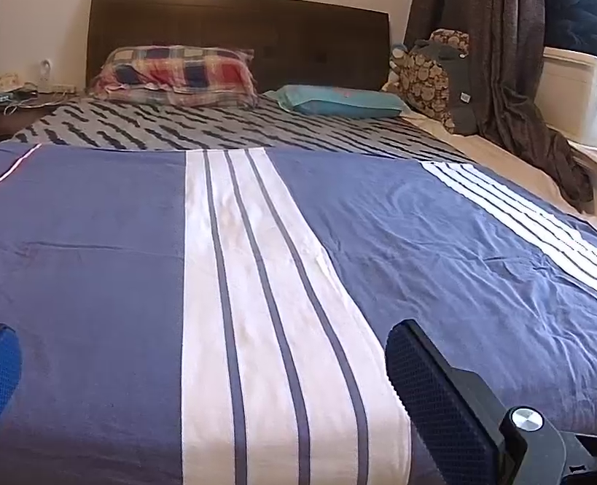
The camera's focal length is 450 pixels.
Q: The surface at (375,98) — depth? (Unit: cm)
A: 183.1 cm from the camera.
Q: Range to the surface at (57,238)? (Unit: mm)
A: Roughly 573 mm from the viewpoint.
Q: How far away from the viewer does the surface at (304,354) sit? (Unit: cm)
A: I'd say 43.5 cm.
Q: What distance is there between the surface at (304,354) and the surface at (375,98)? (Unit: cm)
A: Approximately 159.9 cm.
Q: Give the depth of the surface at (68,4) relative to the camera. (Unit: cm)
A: Roughly 174.4 cm.
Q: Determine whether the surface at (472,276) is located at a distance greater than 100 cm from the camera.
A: no
